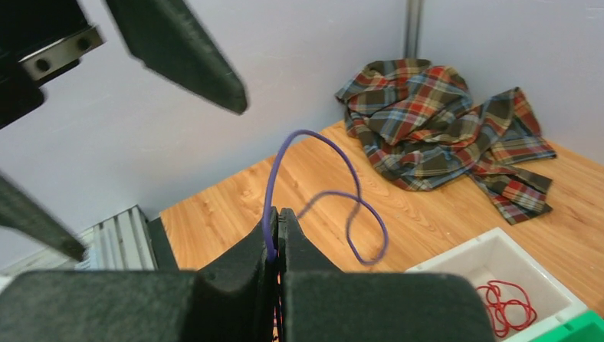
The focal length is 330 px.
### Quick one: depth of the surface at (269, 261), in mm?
88 millimetres

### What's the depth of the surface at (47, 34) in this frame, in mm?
134 millimetres

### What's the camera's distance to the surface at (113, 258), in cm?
58.3 centimetres

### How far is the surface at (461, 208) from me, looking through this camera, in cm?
55.6 centimetres

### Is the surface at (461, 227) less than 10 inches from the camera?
Nope

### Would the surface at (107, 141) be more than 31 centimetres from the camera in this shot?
Yep

